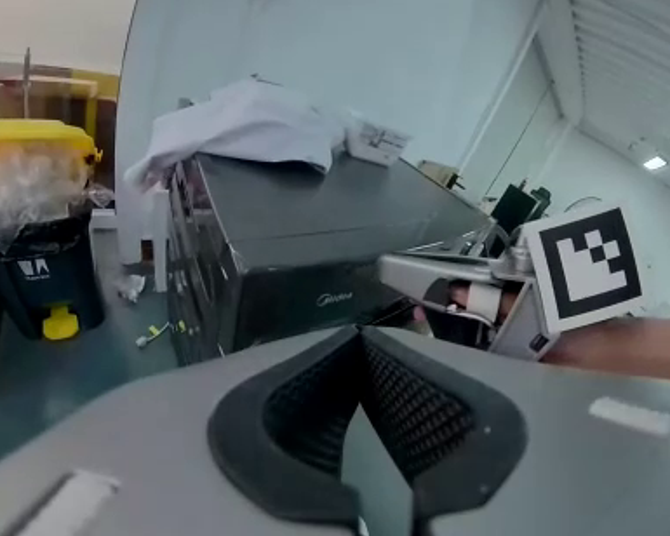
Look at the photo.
The estimated depth of the spot at pixel (495, 249) from the camera is ninety-seven inches.
Measured point to point, the spot at pixel (519, 265) and the spot at pixel (423, 25) are fifty-three inches apart.
The depth at the spot at pixel (202, 173) is ten inches.
